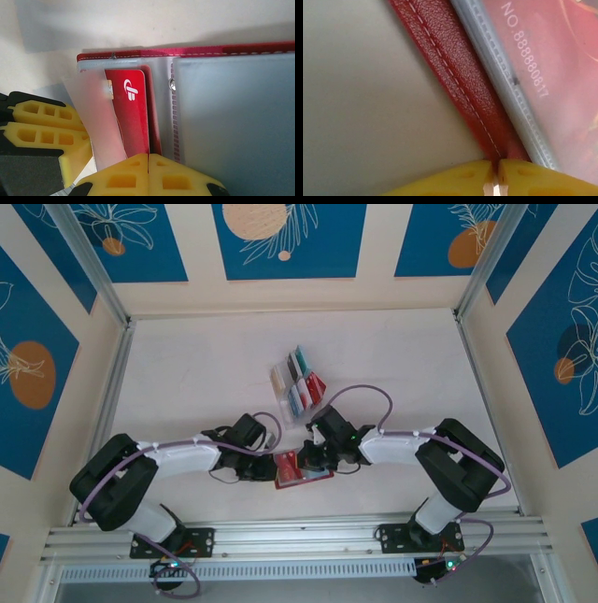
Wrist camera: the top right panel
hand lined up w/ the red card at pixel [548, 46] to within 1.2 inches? No.
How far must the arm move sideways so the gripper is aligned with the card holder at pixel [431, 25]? Left 0.015 meters.
